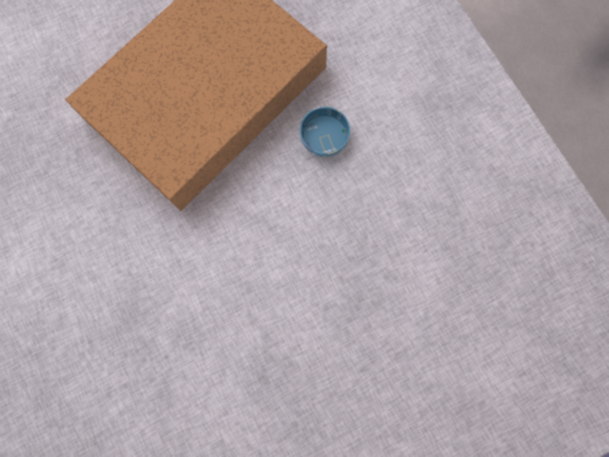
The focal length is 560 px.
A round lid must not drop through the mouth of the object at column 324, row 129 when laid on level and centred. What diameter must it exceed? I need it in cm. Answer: ~5.2 centimetres
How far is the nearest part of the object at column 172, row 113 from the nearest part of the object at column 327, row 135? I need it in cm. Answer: ~2.8 centimetres
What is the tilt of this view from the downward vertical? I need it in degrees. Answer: ~13 deg
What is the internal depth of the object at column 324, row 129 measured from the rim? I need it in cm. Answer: ~1.6 centimetres
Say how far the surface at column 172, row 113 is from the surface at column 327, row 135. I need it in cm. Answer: ~17.0 centimetres
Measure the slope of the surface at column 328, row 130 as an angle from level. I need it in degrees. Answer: ~0 deg
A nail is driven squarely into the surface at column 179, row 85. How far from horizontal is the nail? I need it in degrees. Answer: ~90 deg
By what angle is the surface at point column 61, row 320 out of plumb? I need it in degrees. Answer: ~90 deg
